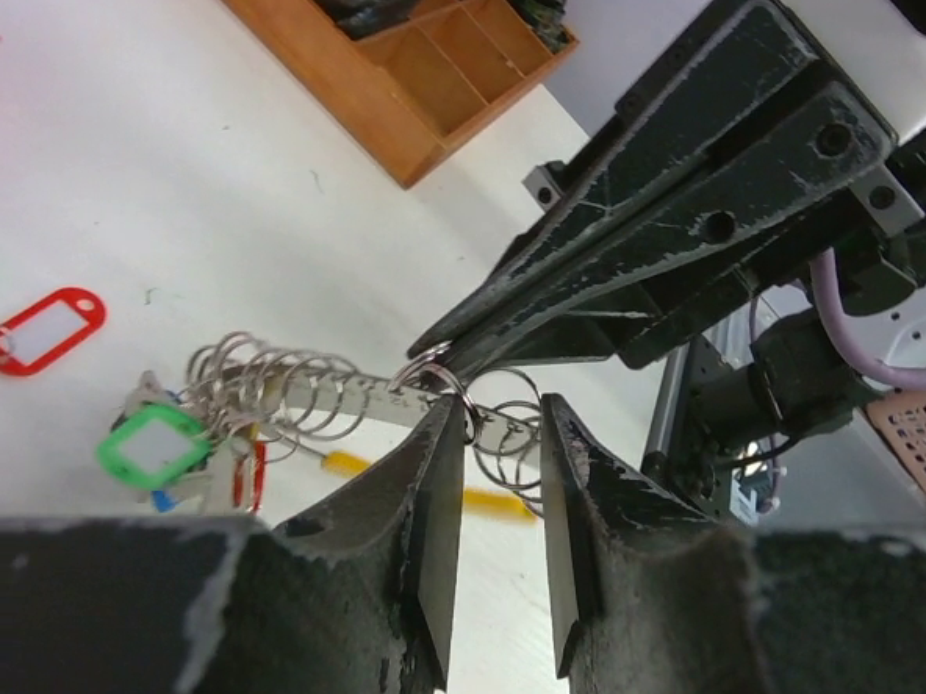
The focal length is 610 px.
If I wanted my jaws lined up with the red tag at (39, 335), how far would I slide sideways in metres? left: 0.186 meters
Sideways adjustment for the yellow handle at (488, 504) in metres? left: 0.010 meters
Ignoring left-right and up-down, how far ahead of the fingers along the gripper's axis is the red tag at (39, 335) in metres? about 0.073 meters
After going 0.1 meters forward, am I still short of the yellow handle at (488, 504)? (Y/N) N
